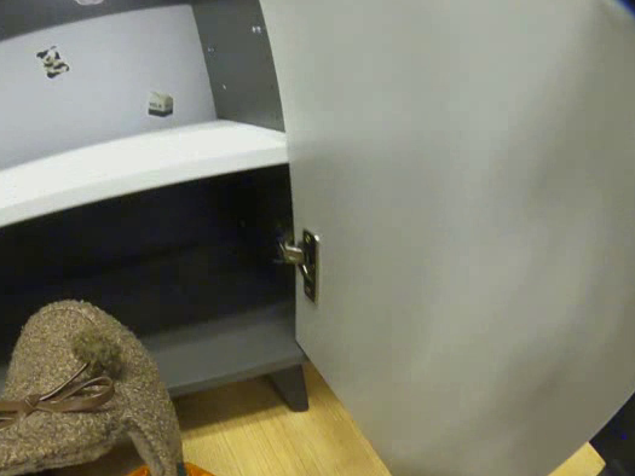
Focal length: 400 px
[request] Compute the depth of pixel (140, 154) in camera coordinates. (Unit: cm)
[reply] 31.0cm.
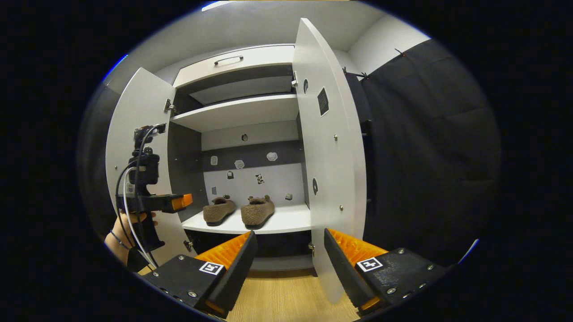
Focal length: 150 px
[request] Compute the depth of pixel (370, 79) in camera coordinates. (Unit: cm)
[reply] 87.6cm.
